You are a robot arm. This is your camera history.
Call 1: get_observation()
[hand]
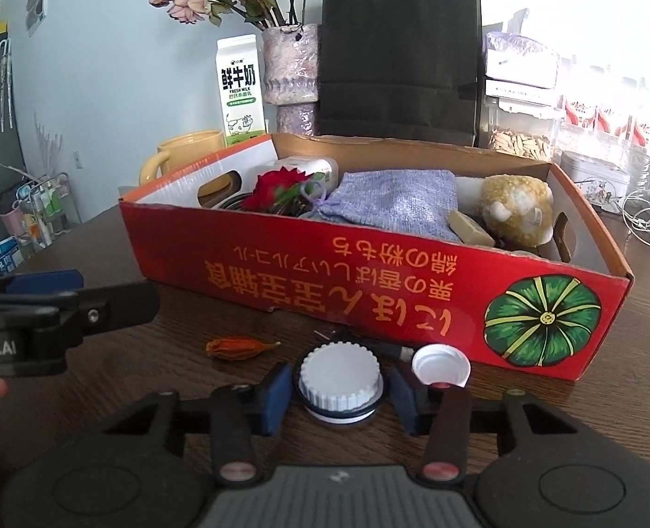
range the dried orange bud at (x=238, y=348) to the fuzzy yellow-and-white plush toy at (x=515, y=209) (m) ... 0.201
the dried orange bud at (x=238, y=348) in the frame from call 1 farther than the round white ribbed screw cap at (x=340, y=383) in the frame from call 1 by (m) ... 0.052
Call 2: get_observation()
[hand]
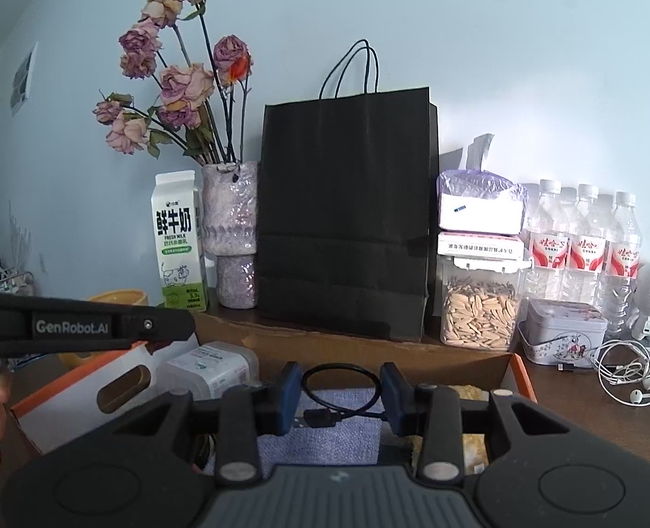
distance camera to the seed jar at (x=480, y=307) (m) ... 0.391
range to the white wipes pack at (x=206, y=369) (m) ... 0.275
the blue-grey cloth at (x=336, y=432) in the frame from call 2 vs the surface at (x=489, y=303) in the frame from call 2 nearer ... blue-grey cloth at (x=336, y=432) in the frame from call 2
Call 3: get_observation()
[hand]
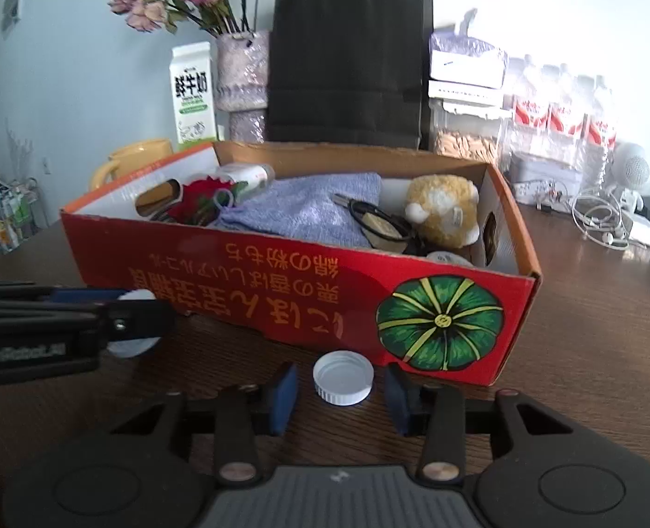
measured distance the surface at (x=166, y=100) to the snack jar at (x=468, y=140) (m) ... 0.736
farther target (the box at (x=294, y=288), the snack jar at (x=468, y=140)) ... snack jar
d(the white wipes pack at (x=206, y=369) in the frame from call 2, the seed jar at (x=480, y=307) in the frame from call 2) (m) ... 0.317
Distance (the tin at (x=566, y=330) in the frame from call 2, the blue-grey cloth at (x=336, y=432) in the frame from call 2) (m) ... 0.318
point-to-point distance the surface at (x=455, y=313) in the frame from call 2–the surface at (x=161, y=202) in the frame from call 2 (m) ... 0.462
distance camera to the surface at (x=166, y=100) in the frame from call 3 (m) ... 0.756
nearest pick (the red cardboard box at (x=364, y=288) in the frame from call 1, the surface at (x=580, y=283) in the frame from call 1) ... surface at (x=580, y=283) in the frame from call 1
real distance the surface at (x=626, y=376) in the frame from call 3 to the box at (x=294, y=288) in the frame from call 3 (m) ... 0.221
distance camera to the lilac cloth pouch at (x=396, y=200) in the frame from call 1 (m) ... 0.218
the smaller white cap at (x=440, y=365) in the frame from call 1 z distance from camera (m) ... 0.161
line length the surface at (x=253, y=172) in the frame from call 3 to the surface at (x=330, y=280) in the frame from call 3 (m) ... 0.236
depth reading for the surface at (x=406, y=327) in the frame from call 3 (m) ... 0.157
